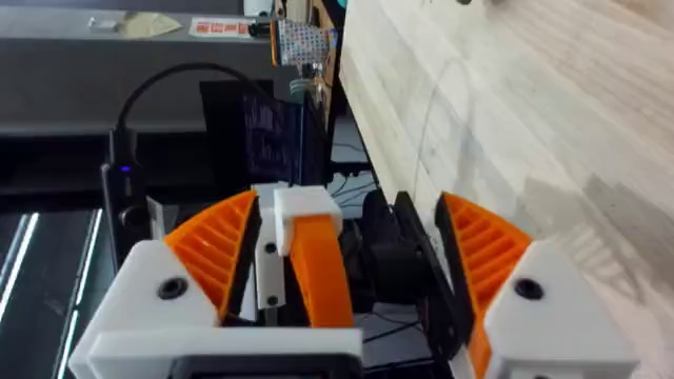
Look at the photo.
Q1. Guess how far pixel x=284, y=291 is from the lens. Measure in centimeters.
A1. 27.0 cm

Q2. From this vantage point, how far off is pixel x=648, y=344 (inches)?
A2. 7.7 in

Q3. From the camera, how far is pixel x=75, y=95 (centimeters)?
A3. 287.7 cm

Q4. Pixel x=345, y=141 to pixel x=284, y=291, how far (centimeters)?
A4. 180.8 cm

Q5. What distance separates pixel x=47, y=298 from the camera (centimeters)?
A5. 290.2 cm

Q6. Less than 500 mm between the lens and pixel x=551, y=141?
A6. yep

